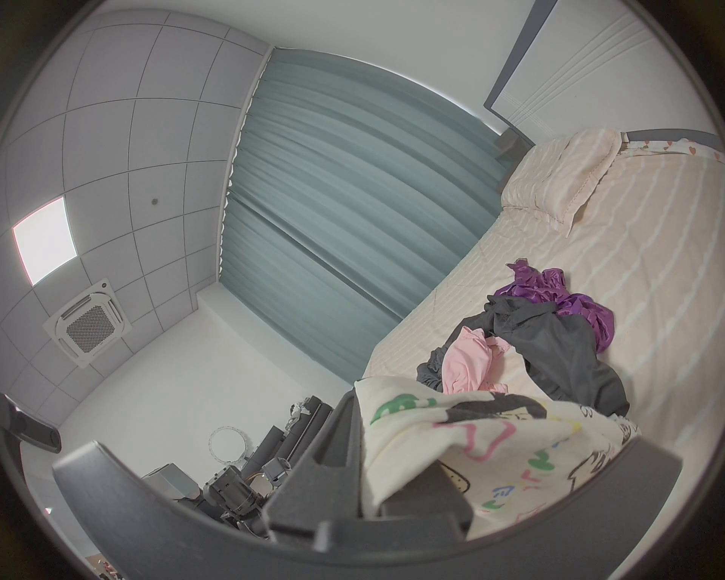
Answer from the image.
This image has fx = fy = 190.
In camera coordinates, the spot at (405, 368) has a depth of 3.1 ft.
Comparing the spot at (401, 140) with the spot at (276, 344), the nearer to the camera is the spot at (401, 140).
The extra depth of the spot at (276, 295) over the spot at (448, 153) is 4.3 ft.
